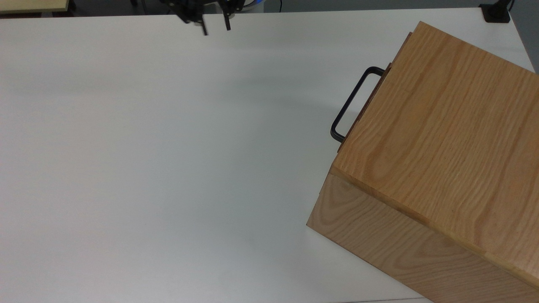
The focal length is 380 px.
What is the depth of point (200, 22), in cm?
64.3
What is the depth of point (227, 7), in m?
0.629
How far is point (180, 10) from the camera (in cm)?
60.8
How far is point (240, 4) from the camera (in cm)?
62.9
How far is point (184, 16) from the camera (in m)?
0.621
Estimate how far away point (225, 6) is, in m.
0.617
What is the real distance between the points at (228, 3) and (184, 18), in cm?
8.1
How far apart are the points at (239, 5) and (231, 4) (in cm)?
1.6
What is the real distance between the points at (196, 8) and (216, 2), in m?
0.035
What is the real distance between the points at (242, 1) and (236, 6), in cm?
1.3
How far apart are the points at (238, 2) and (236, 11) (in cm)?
2.0
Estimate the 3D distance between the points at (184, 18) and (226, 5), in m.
0.074
